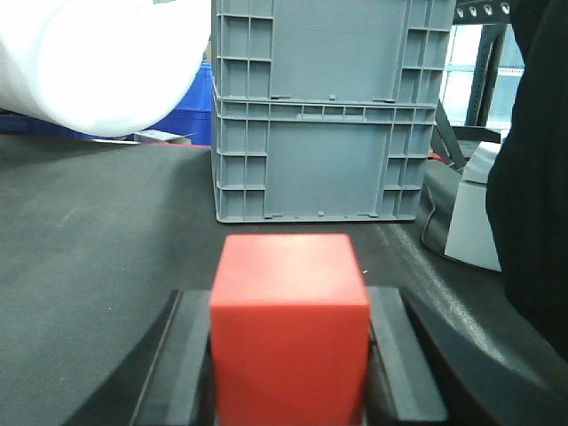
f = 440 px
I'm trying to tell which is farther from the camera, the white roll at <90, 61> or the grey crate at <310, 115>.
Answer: the white roll
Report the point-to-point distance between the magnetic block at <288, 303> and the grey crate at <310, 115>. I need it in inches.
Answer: about 29.1 inches
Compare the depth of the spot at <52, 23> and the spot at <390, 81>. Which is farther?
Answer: the spot at <52, 23>
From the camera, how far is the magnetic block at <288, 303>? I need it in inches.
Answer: about 3.3 inches
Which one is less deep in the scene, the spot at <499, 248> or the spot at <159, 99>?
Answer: the spot at <499, 248>
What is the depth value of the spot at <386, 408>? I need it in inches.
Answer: about 3.8 inches
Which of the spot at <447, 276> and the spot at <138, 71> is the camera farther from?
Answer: the spot at <138, 71>
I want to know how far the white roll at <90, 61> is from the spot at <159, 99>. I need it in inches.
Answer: about 9.8 inches
